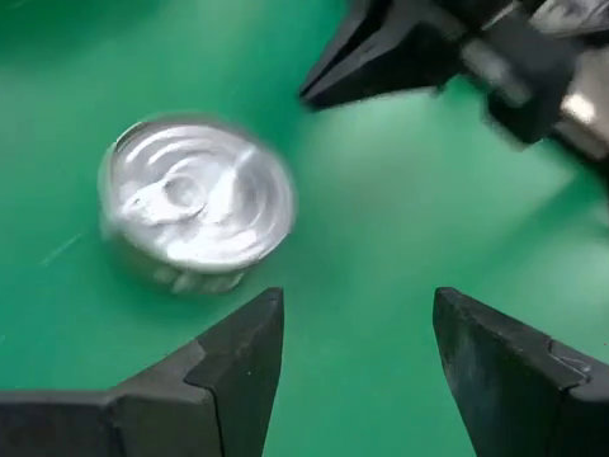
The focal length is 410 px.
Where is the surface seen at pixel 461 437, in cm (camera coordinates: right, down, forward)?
(8.3, 11.0, 21.1)

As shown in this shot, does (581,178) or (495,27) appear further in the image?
(581,178)

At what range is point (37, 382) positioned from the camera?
153 mm

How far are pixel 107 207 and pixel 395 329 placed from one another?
0.521ft

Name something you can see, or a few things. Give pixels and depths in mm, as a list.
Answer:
- can (196, 202): 182 mm

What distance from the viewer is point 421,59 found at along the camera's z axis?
0.213 metres

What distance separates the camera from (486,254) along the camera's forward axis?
0.298 meters

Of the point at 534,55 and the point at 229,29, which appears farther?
the point at 229,29

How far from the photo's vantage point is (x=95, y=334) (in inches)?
6.67

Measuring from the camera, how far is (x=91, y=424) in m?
0.036

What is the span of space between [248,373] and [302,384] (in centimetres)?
13.0

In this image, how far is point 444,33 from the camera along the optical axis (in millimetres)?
191

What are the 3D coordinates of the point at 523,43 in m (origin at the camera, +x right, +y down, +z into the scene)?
(0.091, -0.077, 0.167)

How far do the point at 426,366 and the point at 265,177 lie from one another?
13.6 cm

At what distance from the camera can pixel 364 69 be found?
0.214m

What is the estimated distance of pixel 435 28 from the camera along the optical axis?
0.192 metres

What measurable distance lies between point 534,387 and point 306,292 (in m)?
0.162

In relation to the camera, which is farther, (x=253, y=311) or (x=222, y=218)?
(x=222, y=218)
